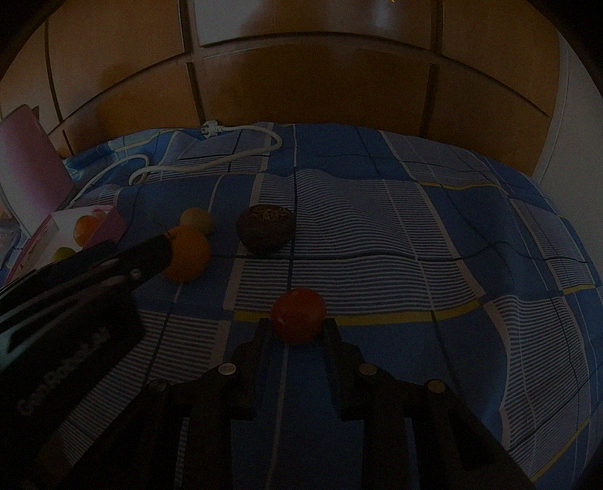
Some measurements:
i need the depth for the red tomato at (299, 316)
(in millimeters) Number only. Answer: 112
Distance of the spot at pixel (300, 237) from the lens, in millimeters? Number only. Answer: 174
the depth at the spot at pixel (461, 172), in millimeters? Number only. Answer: 241
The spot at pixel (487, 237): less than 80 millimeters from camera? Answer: Nope
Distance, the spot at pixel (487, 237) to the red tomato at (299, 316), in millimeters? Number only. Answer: 186
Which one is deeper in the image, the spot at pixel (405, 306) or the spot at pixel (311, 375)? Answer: spot at pixel (405, 306)
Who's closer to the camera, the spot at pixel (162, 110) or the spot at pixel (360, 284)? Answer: spot at pixel (360, 284)
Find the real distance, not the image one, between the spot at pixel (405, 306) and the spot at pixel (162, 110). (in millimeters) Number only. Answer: 458
